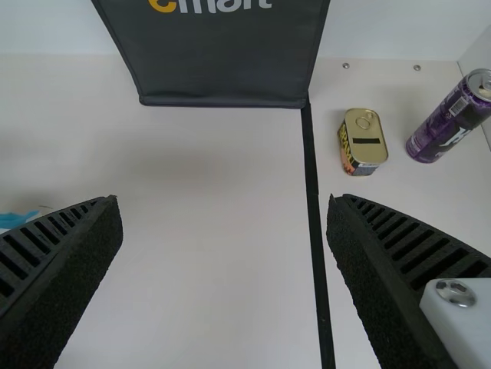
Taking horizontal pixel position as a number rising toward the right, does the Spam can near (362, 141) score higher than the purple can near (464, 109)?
no

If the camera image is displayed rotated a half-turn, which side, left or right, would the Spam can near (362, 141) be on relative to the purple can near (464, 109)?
right

